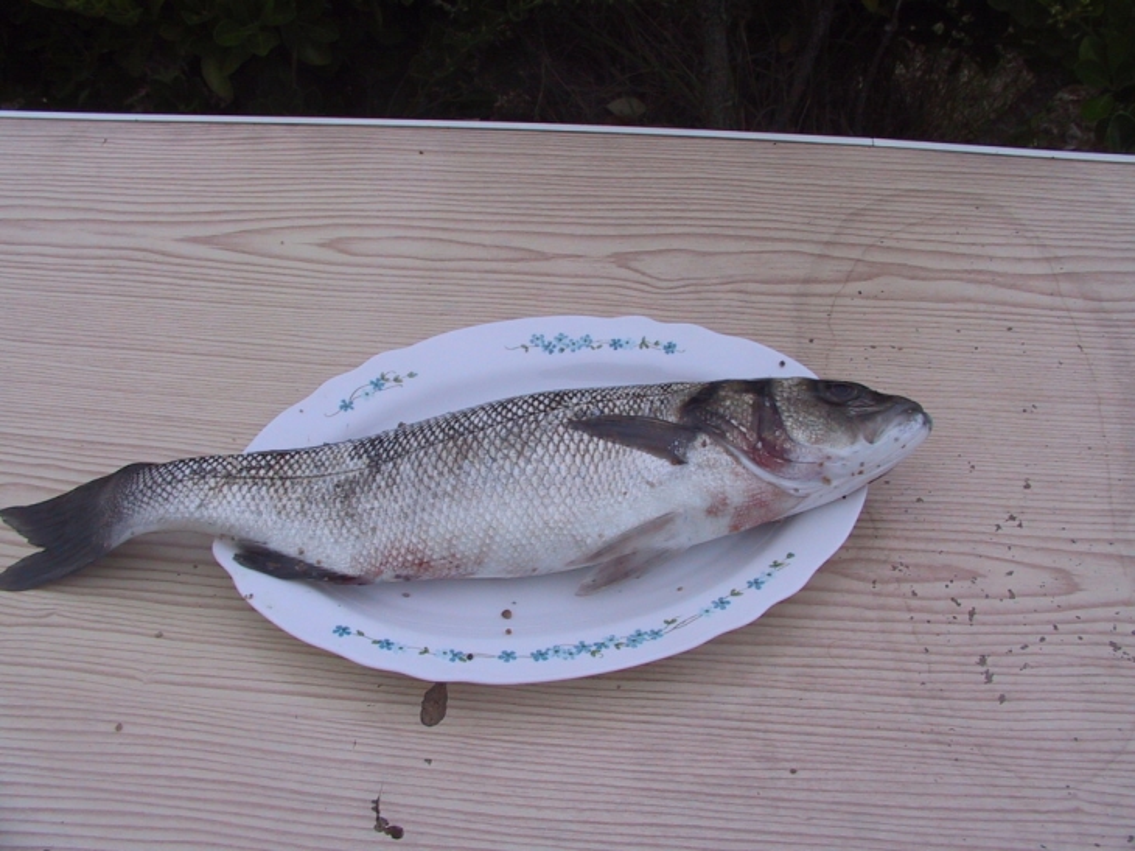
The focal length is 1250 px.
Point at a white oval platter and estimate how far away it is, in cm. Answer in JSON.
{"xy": [544, 601], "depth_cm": 66.4}
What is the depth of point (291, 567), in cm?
65.1
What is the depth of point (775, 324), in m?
0.80
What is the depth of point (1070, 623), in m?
0.64
